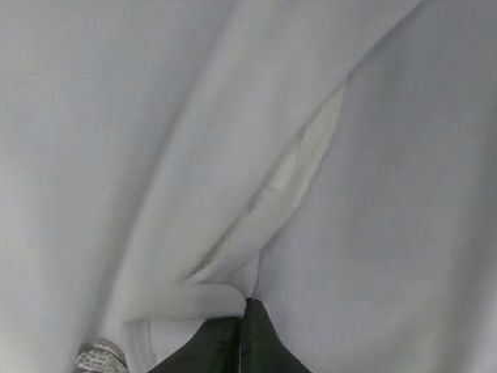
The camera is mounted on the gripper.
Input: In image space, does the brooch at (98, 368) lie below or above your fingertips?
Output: Below
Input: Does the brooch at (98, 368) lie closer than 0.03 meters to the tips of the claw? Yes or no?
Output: No
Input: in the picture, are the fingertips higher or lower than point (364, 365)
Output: Higher
